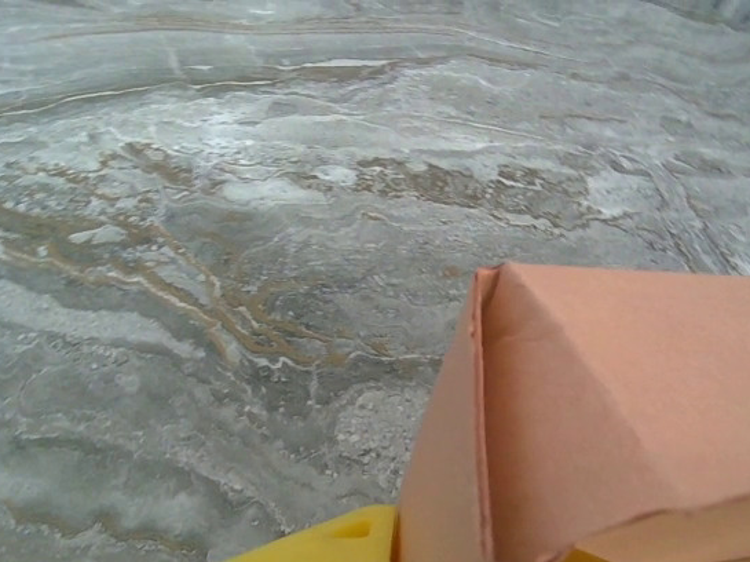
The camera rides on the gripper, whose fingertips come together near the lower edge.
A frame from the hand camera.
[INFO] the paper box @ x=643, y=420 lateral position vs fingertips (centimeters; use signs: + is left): -2
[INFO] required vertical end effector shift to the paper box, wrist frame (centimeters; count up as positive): 4
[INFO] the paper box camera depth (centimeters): 6
